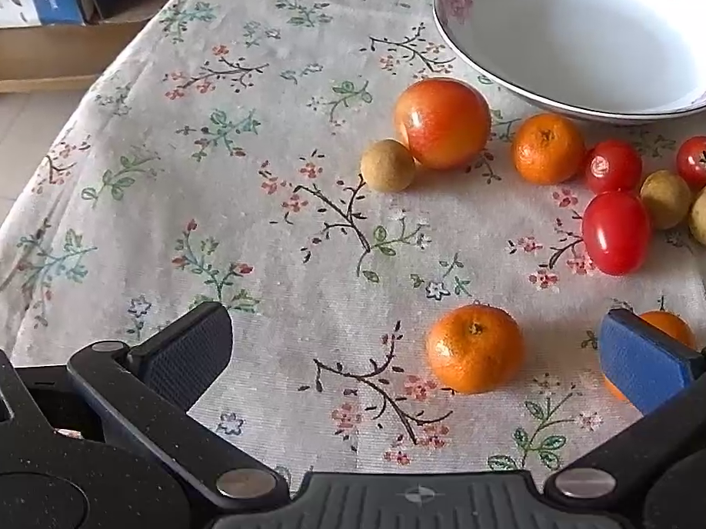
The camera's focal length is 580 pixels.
the large red fruit at pixel x=440, y=114 width (real) = 4.2 cm
far object the plate vs the large red fruit at pixel x=440, y=114 = the plate
